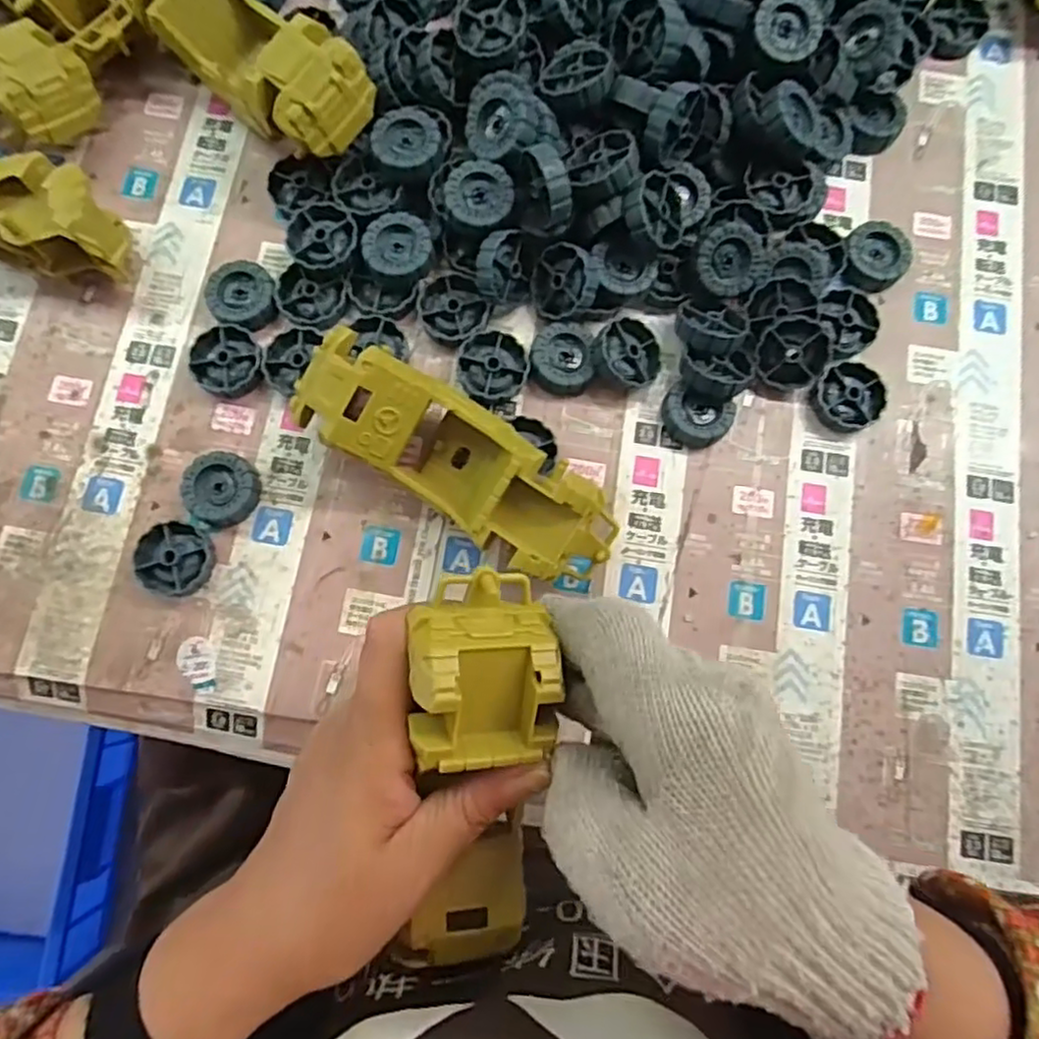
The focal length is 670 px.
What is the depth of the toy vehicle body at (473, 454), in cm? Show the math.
Edges: (311, 361), (607, 560)
Real size ≈ 17.9 cm
Size in pixels = √((607 − 311)² + (560 − 361)²) = 357 px
Depth = focal length × real size / size in pixels = 670 × 17.9 / 357 = 33.6 cm
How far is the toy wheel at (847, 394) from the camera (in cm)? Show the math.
Edges: (808, 398), (886, 398)
Real size ≈ 4.3 cm
Size in pixels = 886 − 808 = 78 px
Depth = focal length × real size / size in pixels = 670 × 4.3 / 78 = 36.9 cm
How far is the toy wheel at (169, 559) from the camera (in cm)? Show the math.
Edges: (132, 558), (216, 558)
Real size ≈ 4.4 cm
Size in pixels = 216 − 132 = 84 px
Depth = focal length × real size / size in pixels = 670 × 4.4 / 84 = 35.1 cm
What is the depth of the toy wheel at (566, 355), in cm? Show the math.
Edges: (562, 323), (562, 396)
Real size ≈ 4.1 cm
Size in pixels = 396 − 323 = 73 px
Depth = focal length × real size / size in pixels = 670 × 4.1 / 73 = 37.6 cm
